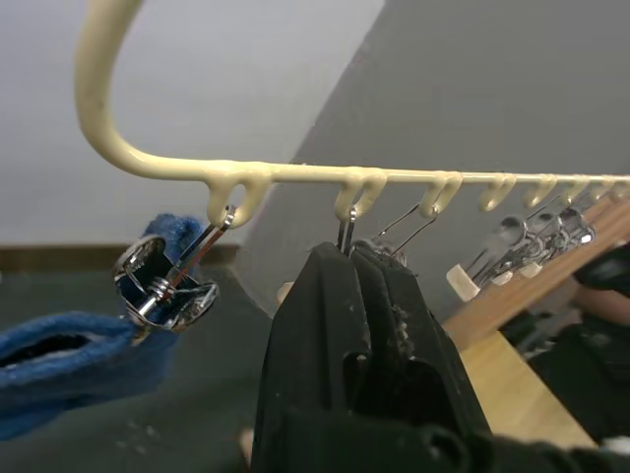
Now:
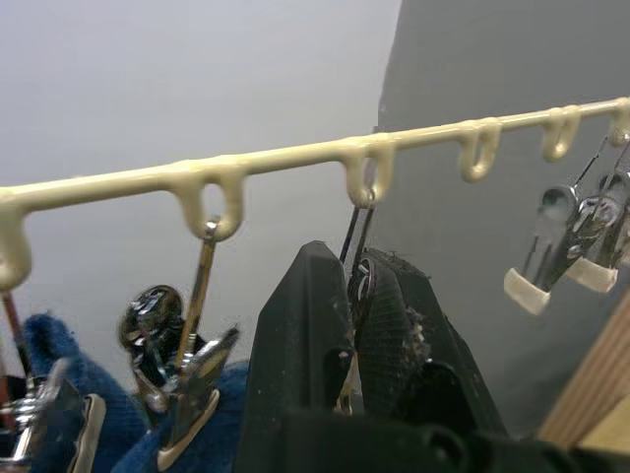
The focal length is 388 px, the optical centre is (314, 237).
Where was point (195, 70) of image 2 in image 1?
out of view
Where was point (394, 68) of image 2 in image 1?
[387, 19]
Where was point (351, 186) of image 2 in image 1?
moved
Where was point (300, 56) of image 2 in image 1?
out of view
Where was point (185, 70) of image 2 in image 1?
out of view
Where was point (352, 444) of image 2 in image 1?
on the gripper
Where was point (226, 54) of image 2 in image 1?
out of view
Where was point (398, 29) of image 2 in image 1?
out of view
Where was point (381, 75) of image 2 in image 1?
[373, 20]
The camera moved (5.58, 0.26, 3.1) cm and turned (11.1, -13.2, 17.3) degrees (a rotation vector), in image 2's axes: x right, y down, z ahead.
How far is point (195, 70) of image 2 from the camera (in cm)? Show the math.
In image 1: out of view, so can't triangulate
Estimated depth ≈ 67.3 cm
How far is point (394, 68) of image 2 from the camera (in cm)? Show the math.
In image 1: (387, 19)
Lens distortion: small
Without the rotation = (387, 19) rotated by (-11.1, 13.2, -17.3) degrees = (416, 76)
Shift in x = 416 − 394 = 22 px
Pixels from centre = 416 − 314 = 102 px
Depth = (focal length × move right − pixels from centre × move ahead) / shift = (388 × 5.58 − 102 × 3.1) / 22 = (2165.04 − 316.2) / 22 = 1848.84 / 22 = 84.0 cm
